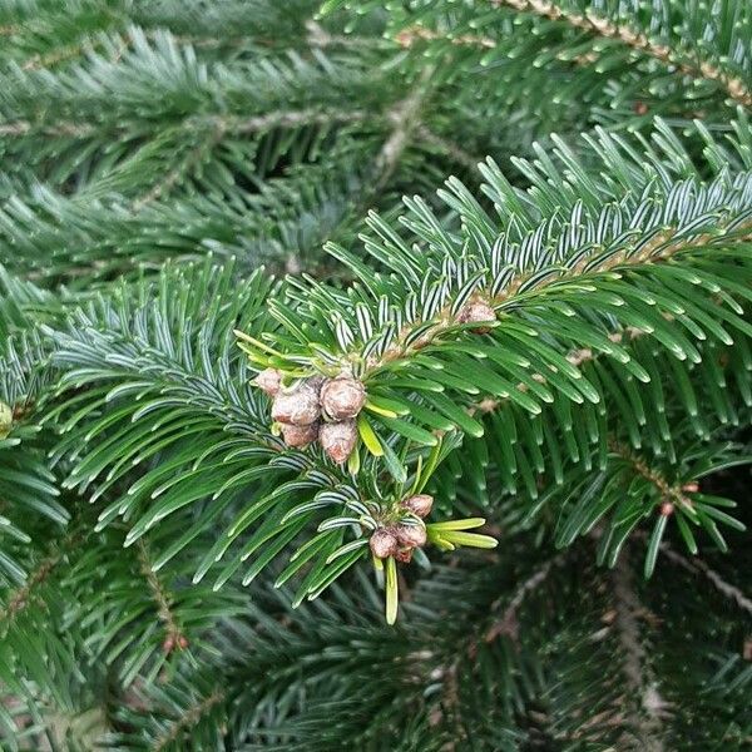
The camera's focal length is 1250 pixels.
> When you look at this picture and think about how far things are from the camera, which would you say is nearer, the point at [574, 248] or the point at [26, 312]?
point at [574, 248]
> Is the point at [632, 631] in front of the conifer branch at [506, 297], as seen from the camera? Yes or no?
No
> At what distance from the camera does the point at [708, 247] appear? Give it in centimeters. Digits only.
25.6
